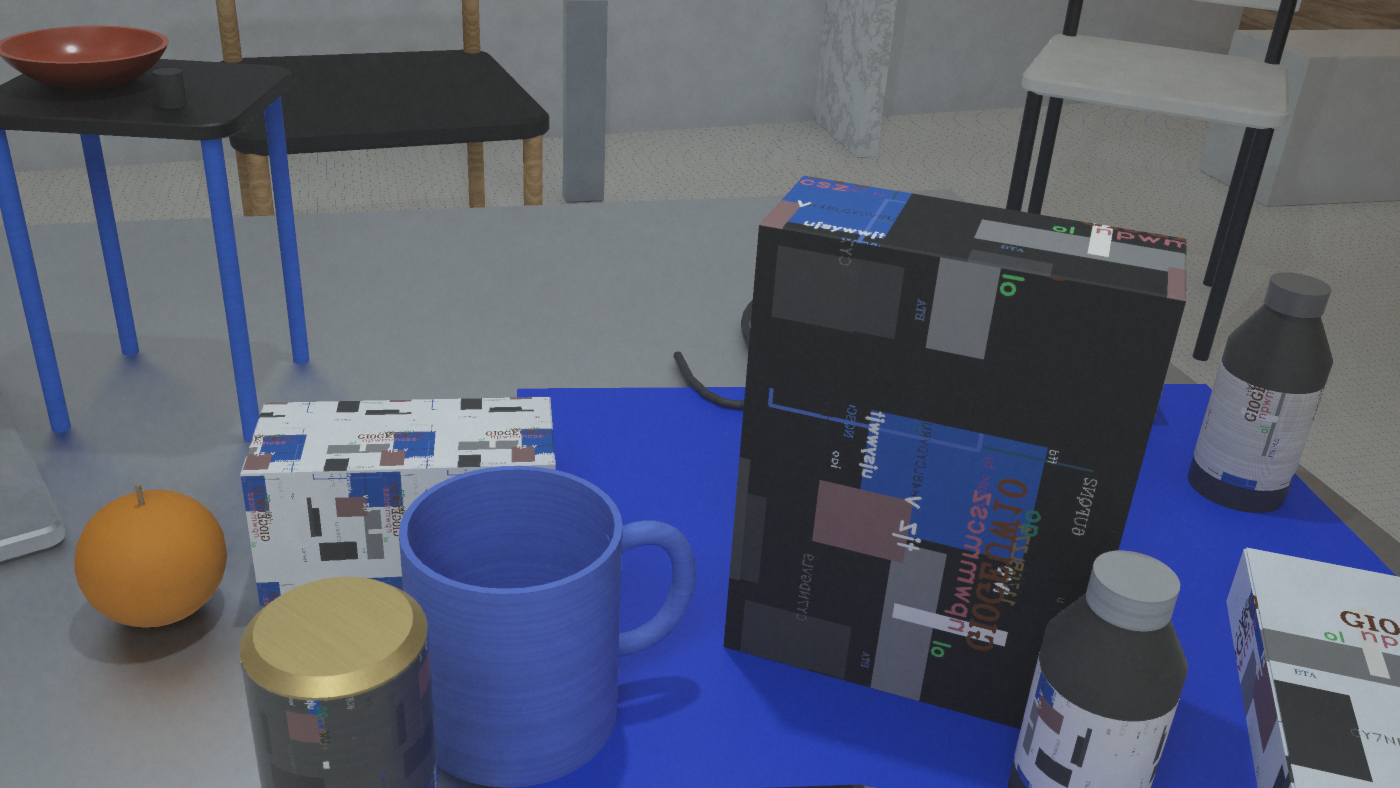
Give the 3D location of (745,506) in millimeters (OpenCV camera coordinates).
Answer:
(19, 48, 519)

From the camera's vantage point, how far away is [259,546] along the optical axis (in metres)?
0.55

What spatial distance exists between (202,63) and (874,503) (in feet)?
1.53

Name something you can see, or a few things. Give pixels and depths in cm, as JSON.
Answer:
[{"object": "bowl", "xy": [83, 50], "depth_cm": 67.2}, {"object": "bottle", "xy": [1265, 398], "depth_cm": 65.1}]

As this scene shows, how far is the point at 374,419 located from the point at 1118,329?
1.100 feet

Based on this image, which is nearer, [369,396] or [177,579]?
[177,579]

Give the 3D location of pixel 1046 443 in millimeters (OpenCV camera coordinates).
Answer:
(130, 19, 460)

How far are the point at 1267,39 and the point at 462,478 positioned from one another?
3.03m

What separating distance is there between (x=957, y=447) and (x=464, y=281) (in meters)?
0.52

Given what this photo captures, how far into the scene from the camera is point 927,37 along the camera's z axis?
346.2 cm

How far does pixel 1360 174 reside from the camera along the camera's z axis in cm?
303.2

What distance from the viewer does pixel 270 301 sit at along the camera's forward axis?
0.85 metres

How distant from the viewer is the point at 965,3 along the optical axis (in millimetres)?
3457

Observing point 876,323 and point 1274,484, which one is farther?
point 1274,484

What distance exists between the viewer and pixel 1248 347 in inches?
25.70

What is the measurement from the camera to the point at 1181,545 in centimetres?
65.1

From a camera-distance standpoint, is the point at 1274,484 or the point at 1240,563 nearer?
the point at 1240,563

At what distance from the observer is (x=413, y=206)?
2.69 m
